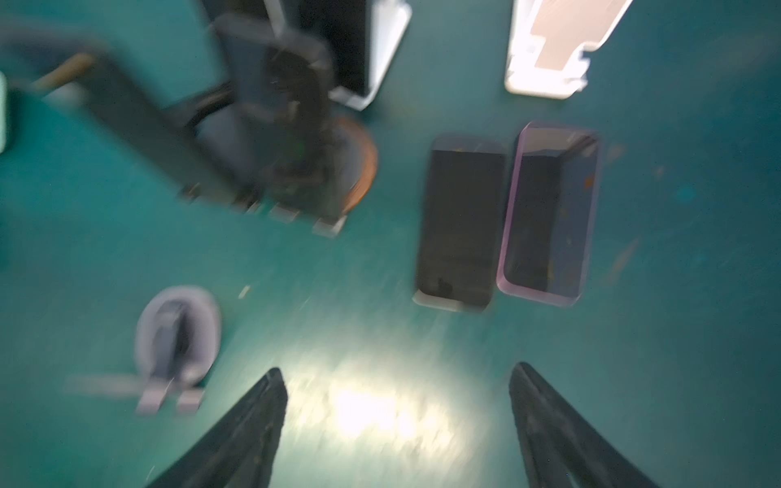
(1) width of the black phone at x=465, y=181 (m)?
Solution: 0.072 m
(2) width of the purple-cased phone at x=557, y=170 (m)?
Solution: 0.078 m
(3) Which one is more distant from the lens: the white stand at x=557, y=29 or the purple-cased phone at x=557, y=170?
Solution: The purple-cased phone
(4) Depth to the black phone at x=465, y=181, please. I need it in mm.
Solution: 261 mm
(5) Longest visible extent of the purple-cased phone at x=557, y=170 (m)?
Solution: 0.157 m
